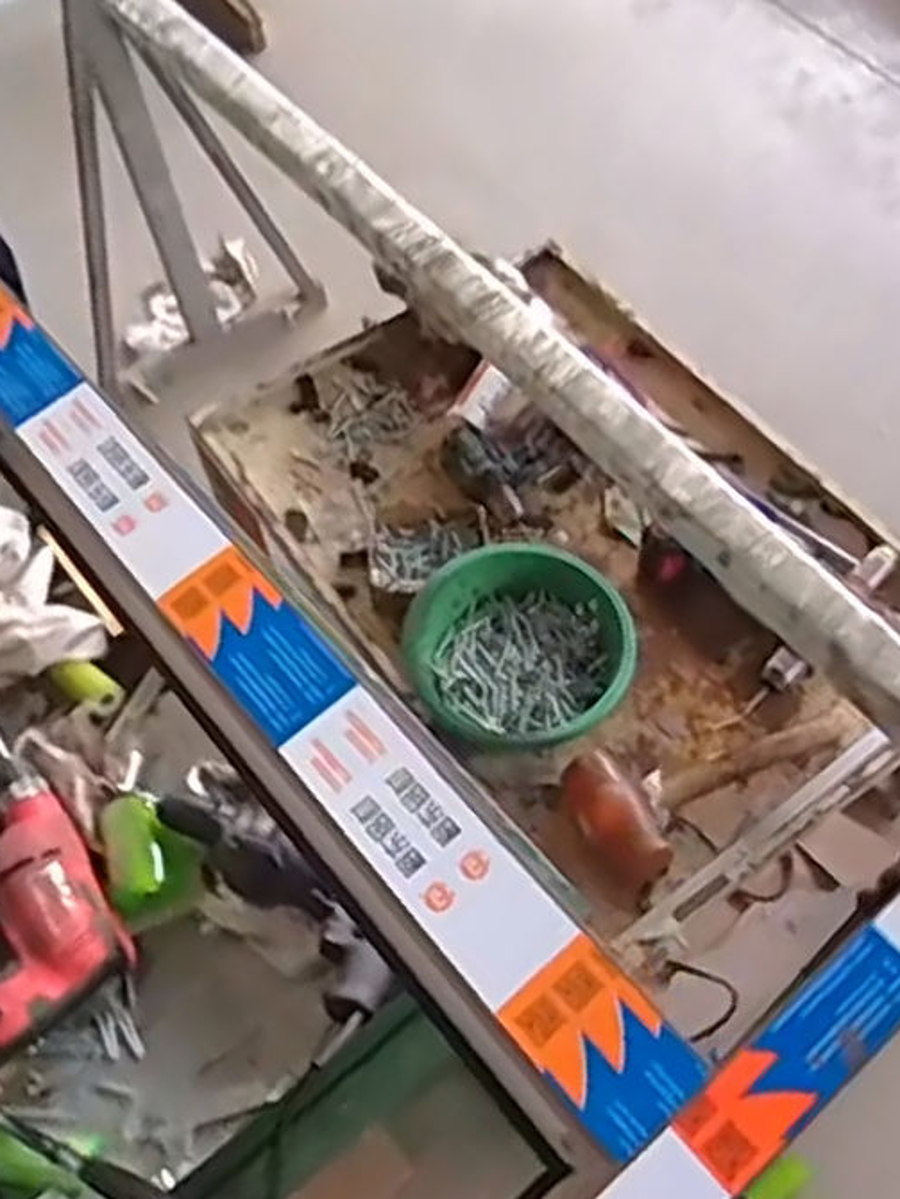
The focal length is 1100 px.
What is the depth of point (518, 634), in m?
1.07
